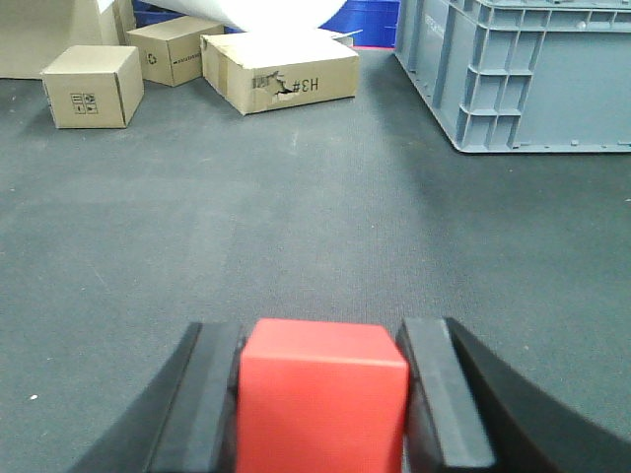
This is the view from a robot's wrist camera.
**Determine whether the magnetic block at column 320, row 404 or the spot at pixel column 571, row 386 is closer to the camera. Answer in a sentence.**
Between the magnetic block at column 320, row 404 and the spot at pixel column 571, row 386, the one closer to the camera is the magnetic block at column 320, row 404.

**How far from the grey plastic crate at column 523, row 70 is the magnetic block at column 320, row 404? No need to be exact. Answer in a sentence.**
From the magnetic block at column 320, row 404 to the grey plastic crate at column 523, row 70 it is 72 centimeters.

**From this vantage point, how far off is the grey plastic crate at column 523, row 70? No need to be exact. Answer in a sentence.**
The camera's distance to the grey plastic crate at column 523, row 70 comes out to 70 centimeters.

**Are the camera and the spot at pixel column 481, row 202 less than 28 centimeters apart?**
No

**Depth to the spot at pixel column 156, row 439, please. No need to be exact. Answer in a sentence.**
The depth of the spot at pixel column 156, row 439 is 7 centimeters.

